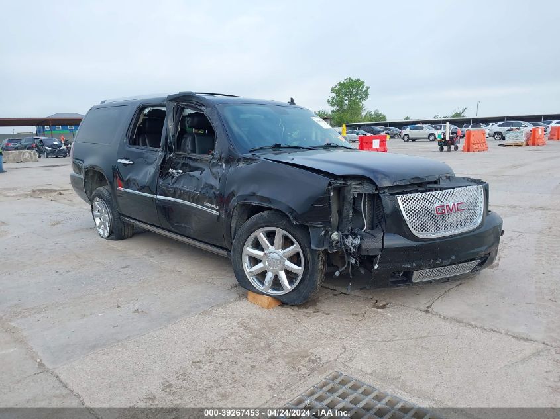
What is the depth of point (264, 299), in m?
3.99
